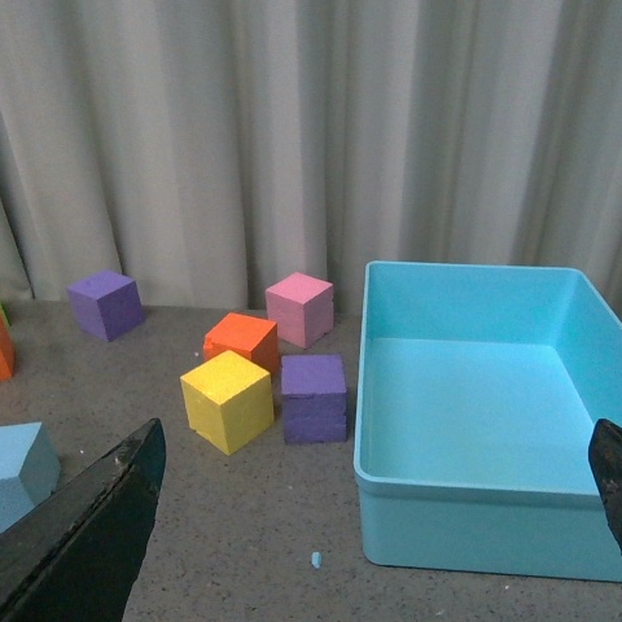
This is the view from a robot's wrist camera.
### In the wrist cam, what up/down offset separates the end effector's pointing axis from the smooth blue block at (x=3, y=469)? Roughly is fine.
down 22 centimeters

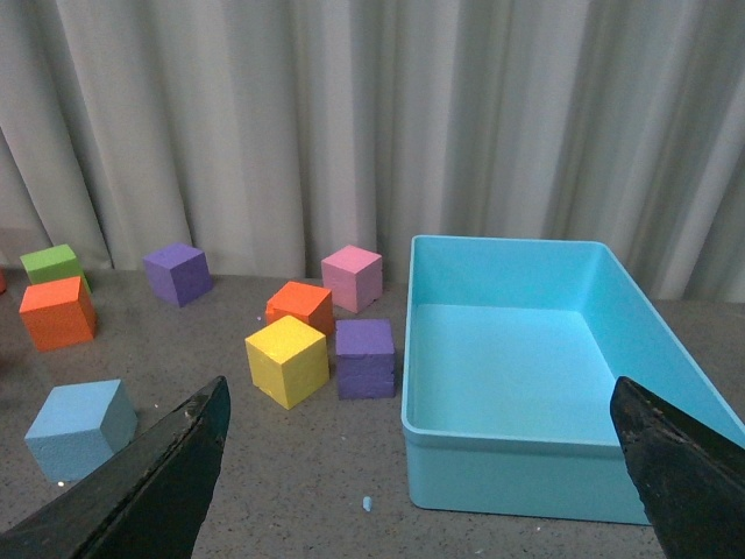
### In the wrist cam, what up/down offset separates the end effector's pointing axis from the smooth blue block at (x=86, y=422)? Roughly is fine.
down 22 centimeters

